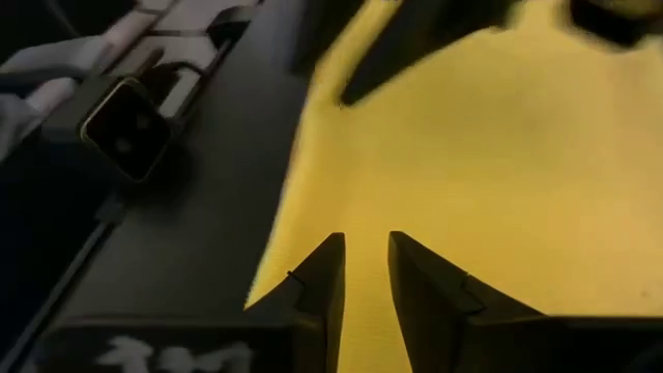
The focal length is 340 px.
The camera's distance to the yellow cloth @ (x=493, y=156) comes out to 16 centimeters.
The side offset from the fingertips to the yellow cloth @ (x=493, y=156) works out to 7 centimeters to the right.
